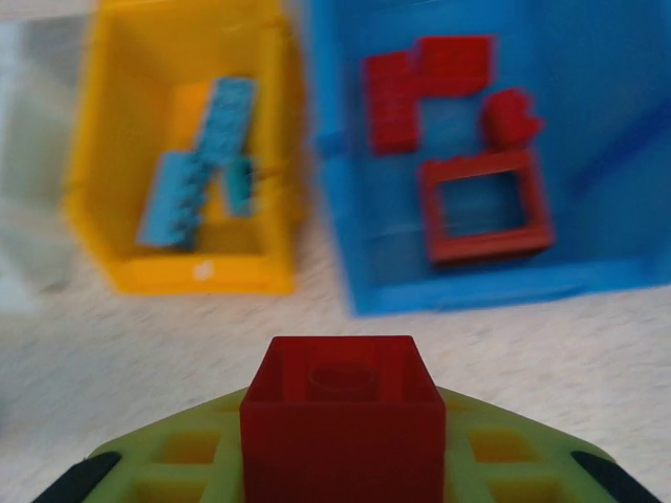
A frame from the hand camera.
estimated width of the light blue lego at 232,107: 3.0 cm.
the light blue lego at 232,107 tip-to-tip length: 6.6 cm.
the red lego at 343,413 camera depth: 5.6 cm.
